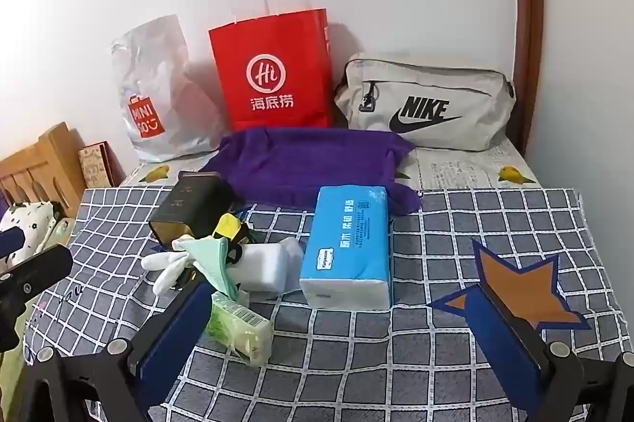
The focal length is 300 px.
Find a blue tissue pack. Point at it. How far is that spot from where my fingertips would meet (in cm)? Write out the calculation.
Where the fingertips would meet: pixel (340, 280), depth: about 12.9 cm
Blue tissue pack: pixel (344, 273), depth: about 28.2 cm
Forward = object depth - fingertip depth = 28.2 - 12.9 = 15.3 cm
Right of the fingertips: about 0.5 cm
Down from the fingertips: about 3.7 cm
Distance = sqrt(forward^2 + right^2 + down^2) = sqrt(15.3^2 + 0.5^2 + 3.7^2) = 15.7 cm
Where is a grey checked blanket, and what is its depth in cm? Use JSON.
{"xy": [379, 405], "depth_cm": 21.2}
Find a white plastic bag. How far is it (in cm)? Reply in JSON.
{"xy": [171, 118], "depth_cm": 54.1}
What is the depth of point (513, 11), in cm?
54.0
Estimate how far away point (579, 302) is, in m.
0.257
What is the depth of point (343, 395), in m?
0.222
